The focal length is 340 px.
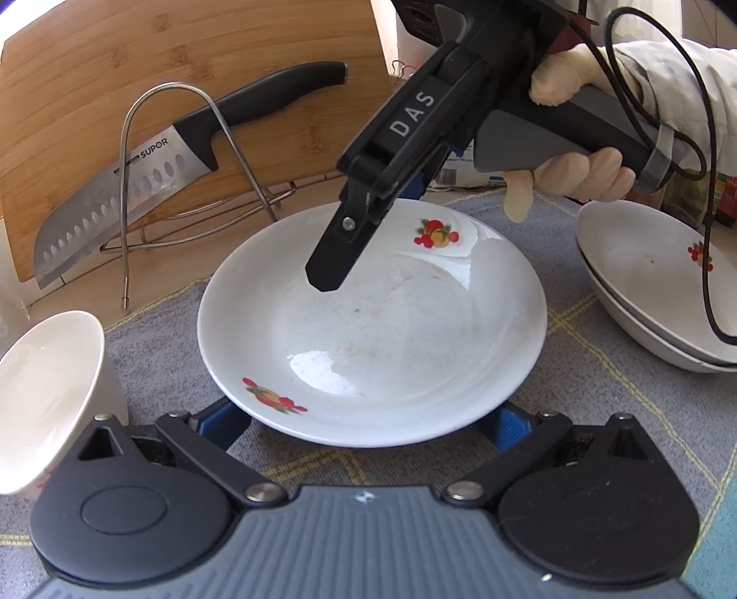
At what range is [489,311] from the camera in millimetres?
171

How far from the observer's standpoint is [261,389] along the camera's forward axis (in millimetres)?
137

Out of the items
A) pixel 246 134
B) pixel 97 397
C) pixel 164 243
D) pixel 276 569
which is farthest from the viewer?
pixel 164 243

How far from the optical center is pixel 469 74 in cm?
10.1

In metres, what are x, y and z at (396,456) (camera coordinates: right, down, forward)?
(0.013, 0.062, 0.136)

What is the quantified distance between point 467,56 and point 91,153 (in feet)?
0.833

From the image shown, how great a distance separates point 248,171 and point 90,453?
0.668 feet

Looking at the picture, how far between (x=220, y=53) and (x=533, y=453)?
11.64 inches

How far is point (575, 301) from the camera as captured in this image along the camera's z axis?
19.7 centimetres

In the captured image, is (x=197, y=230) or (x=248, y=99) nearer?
(x=248, y=99)

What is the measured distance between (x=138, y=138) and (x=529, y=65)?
0.250m

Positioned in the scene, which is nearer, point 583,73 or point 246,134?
point 583,73

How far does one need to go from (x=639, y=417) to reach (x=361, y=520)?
164 mm

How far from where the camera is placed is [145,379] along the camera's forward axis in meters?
0.168

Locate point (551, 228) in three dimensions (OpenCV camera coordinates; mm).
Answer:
(164, -71, 266)

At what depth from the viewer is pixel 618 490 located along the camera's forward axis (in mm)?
49

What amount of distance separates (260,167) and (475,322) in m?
0.182

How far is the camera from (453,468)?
0.129 meters

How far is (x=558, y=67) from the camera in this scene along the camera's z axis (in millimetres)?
110

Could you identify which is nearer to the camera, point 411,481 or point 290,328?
point 411,481

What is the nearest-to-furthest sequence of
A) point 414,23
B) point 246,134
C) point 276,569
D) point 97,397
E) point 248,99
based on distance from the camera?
point 276,569, point 97,397, point 414,23, point 248,99, point 246,134

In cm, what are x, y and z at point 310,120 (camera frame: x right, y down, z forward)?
(-4.1, -14.2, 22.8)

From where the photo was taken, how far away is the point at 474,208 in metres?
0.292
